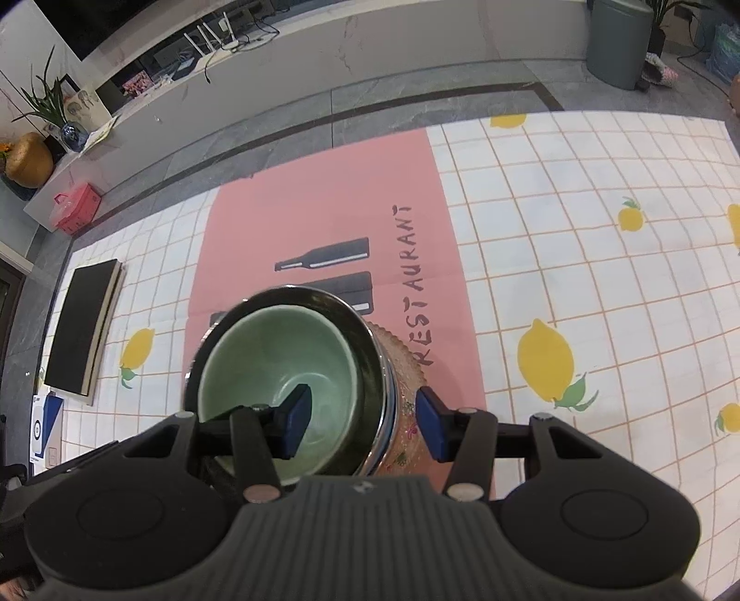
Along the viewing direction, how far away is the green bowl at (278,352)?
Maybe 205 millimetres.

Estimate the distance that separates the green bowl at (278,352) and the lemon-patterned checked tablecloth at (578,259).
Estimated: 269 millimetres.

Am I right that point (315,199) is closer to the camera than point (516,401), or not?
No.

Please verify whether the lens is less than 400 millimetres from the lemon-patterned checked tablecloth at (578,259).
Yes.

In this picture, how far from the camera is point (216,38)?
Point (216,38) sits about 997 millimetres away.

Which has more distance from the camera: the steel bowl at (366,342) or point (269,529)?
The steel bowl at (366,342) is the farther one.

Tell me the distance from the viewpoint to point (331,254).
342 millimetres or so.

